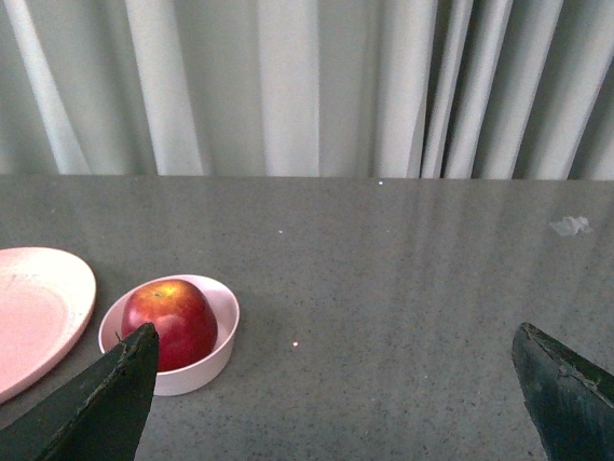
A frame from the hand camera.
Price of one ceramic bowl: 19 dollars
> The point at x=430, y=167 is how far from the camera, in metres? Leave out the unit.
0.708
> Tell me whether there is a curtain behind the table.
Yes, there is.
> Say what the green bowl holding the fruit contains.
The bowl is pale pink, not green; it holds a red apple.
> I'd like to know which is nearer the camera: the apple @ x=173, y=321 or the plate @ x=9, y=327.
apple
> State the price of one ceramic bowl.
One ceramic bowl costs 19 dollars.
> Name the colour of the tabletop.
The tabletop is dark grey.
